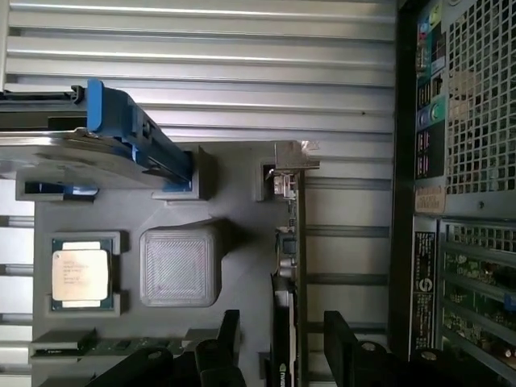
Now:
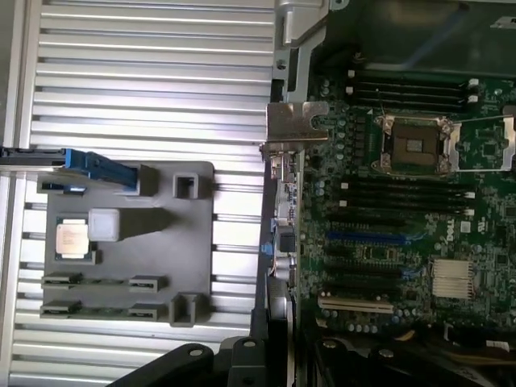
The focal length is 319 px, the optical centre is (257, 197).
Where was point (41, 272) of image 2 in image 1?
[26, 330]
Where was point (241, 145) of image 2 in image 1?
[342, 116]
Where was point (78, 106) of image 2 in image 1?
[82, 60]
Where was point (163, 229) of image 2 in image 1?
[229, 254]
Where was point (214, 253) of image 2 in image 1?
[310, 288]
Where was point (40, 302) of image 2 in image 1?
[28, 378]
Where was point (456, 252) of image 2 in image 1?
out of view
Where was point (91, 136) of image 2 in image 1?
hidden
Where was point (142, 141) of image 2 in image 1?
[187, 113]
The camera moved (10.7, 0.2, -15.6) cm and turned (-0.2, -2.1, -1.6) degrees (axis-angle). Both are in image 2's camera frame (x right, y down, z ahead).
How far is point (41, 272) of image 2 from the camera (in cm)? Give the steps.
Same point in image 1: (26, 330)
Lens distortion: small
Corrected for the turn = (26, 330) rotated by (0.2, 2.1, 1.6) degrees = (40, 319)
Shift in y = 319 - 272 = 47 px
Pixels from centre = 319 - 197 = 122 px
Depth = (focal length * move down - pixels from centre * move ahead) / shift = (319 * 0.2 - 122 * (-15.6)) / 47 = (63.8 - (-1903.2)) / 47 = 1967 / 47 = 41.9 cm
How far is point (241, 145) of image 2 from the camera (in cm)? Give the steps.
Same point in image 1: (342, 116)
Lens distortion: small
Corrected for the turn = (342, 116) rotated by (0.2, 2.1, 1.6) degrees = (357, 117)
Shift in x = 357 - 241 = 116 px
Pixels from centre = 357 - 257 = 100 px
Depth = (focal length * move right - pixels from centre * move ahead) / shift = (319 * 10.7 - 100 * (-15.6)) / 116 = (3413.3 - (-1560)) / 116 = 4973.3 / 116 = 42.9 cm
